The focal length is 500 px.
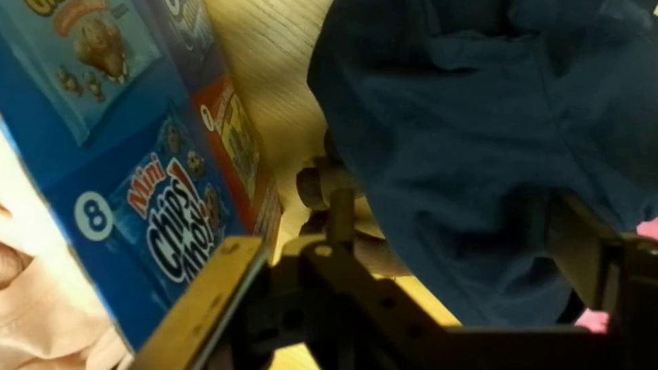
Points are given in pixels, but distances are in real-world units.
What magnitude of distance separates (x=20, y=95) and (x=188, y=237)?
7.8 centimetres

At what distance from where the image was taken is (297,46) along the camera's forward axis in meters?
0.34

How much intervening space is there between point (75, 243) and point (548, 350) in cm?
11.6

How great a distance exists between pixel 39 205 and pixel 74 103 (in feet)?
0.32

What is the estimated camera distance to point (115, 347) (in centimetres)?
25.0

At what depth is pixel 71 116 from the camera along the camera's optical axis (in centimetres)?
14.9

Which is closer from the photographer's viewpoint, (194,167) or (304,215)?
(194,167)

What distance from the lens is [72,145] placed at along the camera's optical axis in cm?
14.6

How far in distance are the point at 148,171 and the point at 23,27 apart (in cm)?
5.9

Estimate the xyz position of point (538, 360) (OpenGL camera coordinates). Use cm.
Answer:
(3.6, -3.0, -8.4)

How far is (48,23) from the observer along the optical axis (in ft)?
0.49

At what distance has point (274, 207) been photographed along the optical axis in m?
0.35

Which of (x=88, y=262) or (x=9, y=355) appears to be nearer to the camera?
(x=88, y=262)

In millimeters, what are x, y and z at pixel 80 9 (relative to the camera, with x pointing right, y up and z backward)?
(-81, 57, -169)

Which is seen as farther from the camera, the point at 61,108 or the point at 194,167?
the point at 194,167

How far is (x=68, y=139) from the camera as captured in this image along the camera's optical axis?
145mm

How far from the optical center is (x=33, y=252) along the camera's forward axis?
0.813ft

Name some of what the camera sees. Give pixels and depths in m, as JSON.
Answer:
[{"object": "peach cloth", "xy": [7, 252], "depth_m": 0.252}]
